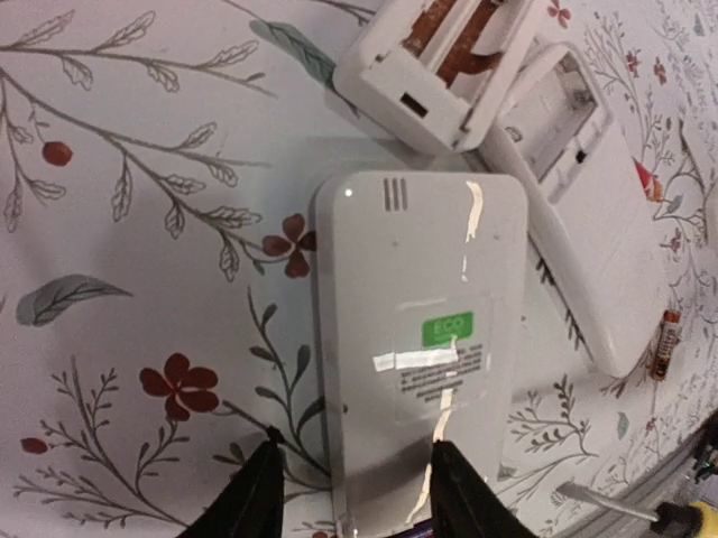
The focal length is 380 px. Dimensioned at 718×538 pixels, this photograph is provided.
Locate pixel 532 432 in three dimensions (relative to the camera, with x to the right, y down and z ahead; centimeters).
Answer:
(7.3, 7.0, 13.8)

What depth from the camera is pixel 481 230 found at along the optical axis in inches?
3.50

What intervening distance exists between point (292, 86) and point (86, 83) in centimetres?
5.0

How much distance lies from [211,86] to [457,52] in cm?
6.2

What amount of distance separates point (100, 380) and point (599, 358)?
0.17 meters

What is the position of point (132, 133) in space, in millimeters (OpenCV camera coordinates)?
(-50, -29, 72)

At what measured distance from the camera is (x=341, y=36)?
0.281ft

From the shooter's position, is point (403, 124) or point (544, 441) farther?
point (544, 441)

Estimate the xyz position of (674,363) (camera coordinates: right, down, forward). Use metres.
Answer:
(0.209, 0.065, 0.185)

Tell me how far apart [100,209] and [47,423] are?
5.9cm

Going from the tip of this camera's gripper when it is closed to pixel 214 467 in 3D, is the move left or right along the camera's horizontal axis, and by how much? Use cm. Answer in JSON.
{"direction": "left", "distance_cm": 4.0}

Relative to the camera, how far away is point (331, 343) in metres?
0.08

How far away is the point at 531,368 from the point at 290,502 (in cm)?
9.7

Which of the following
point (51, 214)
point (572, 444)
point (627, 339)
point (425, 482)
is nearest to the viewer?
point (51, 214)

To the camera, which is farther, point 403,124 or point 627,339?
point 627,339

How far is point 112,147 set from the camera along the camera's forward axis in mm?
71

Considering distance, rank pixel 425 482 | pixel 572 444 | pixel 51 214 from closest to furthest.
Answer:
pixel 51 214, pixel 425 482, pixel 572 444

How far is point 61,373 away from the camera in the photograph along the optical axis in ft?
0.24

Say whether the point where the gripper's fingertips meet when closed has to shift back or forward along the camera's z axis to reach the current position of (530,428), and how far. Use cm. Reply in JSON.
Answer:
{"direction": "forward", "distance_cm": 4.3}

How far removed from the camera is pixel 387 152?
9.5 centimetres

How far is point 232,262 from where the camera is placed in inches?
3.38

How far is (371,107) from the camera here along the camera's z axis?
0.271 feet

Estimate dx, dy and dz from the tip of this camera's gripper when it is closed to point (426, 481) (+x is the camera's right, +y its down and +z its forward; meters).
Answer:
(0.020, 0.011, 0.004)

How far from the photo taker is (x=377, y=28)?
0.226 feet

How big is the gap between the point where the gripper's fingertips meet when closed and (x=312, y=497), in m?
0.03

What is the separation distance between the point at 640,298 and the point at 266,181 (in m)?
0.14
